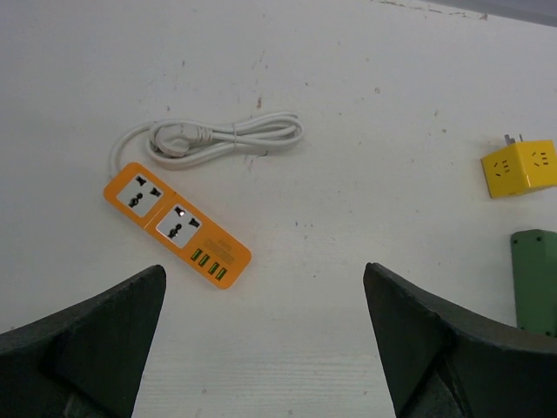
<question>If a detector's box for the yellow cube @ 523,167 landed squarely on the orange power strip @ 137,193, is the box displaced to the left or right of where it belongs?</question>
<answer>Left.</answer>
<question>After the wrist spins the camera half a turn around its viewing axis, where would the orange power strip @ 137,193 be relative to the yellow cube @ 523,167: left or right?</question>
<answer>Right.</answer>
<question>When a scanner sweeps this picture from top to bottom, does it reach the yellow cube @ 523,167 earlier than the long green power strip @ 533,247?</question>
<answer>Yes.</answer>
